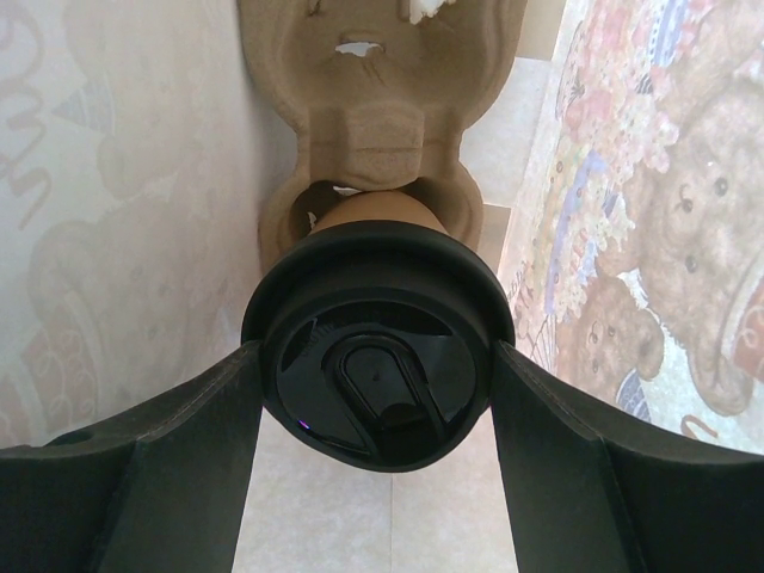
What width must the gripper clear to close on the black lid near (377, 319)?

I'd estimate 75 millimeters.

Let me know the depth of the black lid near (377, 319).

Maybe 130 millimeters.

